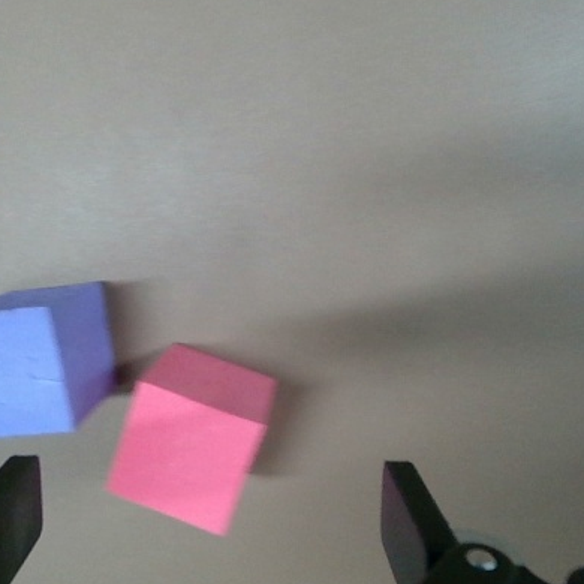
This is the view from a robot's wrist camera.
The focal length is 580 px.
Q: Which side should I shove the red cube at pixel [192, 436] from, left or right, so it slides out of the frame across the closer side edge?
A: right
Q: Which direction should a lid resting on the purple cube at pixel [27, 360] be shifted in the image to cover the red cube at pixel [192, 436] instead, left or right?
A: right
